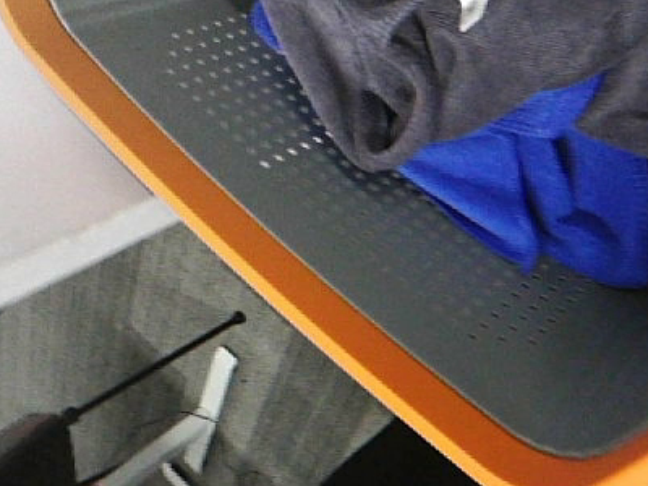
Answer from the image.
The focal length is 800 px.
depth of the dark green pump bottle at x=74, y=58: Dark green pump bottle not found
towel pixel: x=582, y=2
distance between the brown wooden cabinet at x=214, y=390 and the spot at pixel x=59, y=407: Not in this picture
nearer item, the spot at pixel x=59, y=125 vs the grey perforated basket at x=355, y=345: The grey perforated basket at x=355, y=345
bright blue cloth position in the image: x=549, y=182
